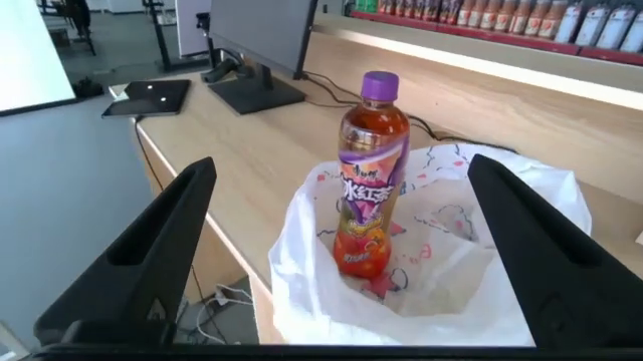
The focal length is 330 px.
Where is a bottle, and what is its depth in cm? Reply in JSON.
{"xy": [374, 128], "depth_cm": 20.6}
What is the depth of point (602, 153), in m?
0.44
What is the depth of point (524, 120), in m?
0.50
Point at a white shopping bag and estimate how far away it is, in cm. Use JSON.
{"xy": [438, 301], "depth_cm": 29.1}
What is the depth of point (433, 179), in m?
0.36
